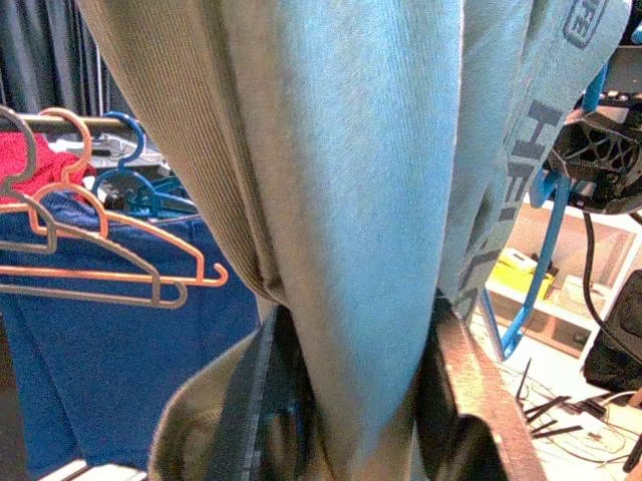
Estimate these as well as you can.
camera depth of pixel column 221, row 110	6.6 centimeters.
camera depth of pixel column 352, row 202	6.1 centimeters.
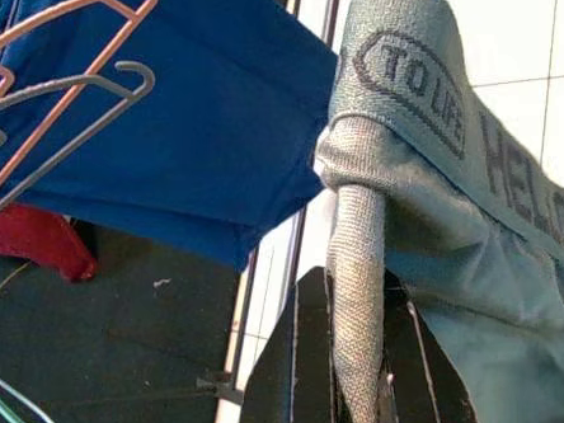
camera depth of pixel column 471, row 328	12.8 centimeters.
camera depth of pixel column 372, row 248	8.4 centimeters.
